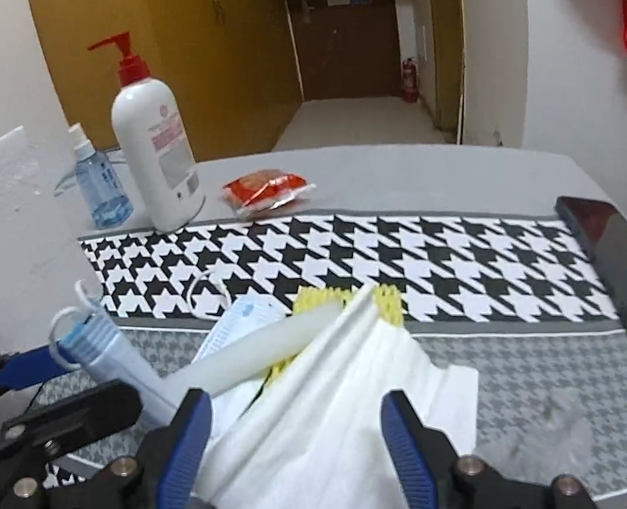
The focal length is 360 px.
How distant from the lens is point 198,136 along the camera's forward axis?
1.462 meters

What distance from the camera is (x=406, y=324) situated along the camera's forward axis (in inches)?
7.99

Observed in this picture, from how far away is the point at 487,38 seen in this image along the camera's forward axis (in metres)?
1.182

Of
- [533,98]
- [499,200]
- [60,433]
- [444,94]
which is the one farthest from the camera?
[444,94]

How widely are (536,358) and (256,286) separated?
18.8cm

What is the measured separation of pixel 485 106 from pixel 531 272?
1490 mm

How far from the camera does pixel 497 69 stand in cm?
115.6

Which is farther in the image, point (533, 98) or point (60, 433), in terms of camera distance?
point (533, 98)

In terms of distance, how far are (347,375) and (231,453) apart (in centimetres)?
6.1

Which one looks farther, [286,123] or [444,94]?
[286,123]

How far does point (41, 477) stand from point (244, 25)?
97.21 inches

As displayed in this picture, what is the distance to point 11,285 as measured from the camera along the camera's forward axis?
0.174 m

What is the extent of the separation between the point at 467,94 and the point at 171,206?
5.972 feet

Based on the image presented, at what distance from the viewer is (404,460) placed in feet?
0.278

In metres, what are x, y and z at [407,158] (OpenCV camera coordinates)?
(0.105, -0.110, 0.384)

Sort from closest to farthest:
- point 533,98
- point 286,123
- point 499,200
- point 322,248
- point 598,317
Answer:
point 598,317
point 322,248
point 499,200
point 533,98
point 286,123

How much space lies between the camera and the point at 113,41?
230mm

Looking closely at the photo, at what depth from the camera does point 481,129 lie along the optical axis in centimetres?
150.9

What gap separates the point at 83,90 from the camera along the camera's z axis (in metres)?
1.201

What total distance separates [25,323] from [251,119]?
212.6cm

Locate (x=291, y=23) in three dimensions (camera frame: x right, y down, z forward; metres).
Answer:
(-0.180, -2.344, 3.055)

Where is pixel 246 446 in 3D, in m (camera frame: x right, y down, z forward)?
(-0.026, 0.075, 0.125)
